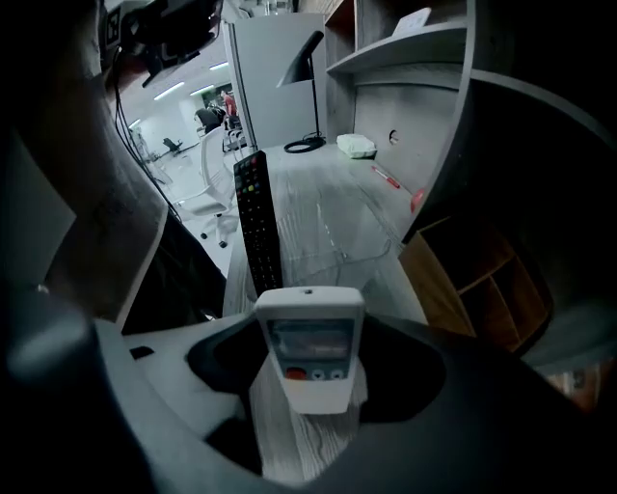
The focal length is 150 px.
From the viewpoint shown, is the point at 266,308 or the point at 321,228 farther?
the point at 321,228

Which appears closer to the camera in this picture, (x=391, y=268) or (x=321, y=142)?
(x=391, y=268)

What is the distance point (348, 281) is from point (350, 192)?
0.244 m

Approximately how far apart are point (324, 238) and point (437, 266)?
0.603 feet

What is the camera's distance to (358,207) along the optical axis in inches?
12.52

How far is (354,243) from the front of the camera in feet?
0.842

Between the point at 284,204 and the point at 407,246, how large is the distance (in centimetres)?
27.5

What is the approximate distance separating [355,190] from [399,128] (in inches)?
9.70

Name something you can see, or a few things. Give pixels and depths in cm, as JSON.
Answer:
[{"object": "white remote control", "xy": [308, 368], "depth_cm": 8.3}, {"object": "black remote", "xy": [258, 233], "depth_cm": 16.2}]

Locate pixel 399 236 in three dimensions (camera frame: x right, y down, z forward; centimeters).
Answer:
(17.1, -1.5, 26.0)

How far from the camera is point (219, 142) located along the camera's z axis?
824 mm

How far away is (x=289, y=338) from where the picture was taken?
7.7cm

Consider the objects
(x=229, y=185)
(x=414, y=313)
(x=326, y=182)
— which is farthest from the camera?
(x=229, y=185)

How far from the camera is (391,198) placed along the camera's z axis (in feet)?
1.110

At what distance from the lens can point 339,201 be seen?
33.7cm

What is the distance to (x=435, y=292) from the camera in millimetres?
151

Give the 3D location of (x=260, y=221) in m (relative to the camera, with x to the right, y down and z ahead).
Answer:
(-0.059, -0.026, 0.159)

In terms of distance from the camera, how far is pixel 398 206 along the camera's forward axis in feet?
1.038
